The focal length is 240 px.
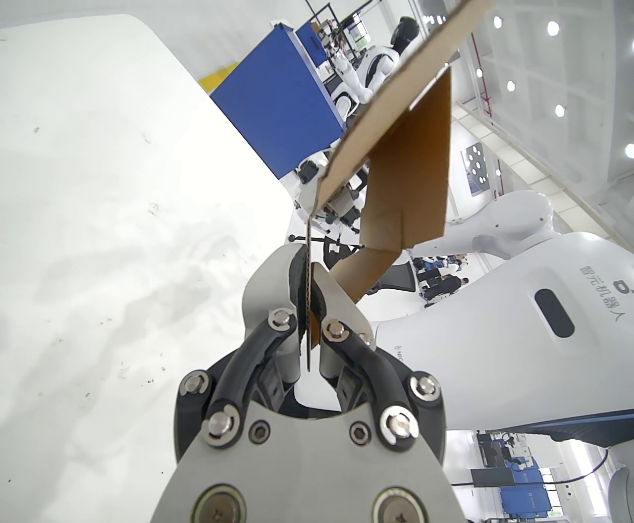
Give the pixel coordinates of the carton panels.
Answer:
(407,163)

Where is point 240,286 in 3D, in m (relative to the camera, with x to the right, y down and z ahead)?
(-0.136, 0.036, 0.474)

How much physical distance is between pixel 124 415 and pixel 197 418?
287 mm

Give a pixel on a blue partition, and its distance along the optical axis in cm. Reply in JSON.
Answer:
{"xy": [276, 108], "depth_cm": 133.8}

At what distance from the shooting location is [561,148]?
4.192 m

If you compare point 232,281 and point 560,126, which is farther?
point 560,126

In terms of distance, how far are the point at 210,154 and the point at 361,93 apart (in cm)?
195.9

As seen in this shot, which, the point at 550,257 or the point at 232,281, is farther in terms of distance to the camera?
the point at 232,281

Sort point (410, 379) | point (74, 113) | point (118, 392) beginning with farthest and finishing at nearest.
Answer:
1. point (74, 113)
2. point (118, 392)
3. point (410, 379)

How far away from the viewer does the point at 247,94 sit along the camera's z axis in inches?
51.46

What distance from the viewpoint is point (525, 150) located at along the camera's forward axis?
496.2 cm

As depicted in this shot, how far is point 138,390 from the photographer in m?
0.275

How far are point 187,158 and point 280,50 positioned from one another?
1.121m

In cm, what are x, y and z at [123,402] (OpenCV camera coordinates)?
(-21.3, 15.4, 25.8)

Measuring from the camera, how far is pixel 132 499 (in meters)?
0.227

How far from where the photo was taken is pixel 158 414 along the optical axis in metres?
0.283

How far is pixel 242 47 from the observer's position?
8.527ft

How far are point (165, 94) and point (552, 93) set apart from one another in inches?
252.34

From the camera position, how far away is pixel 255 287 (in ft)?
0.347
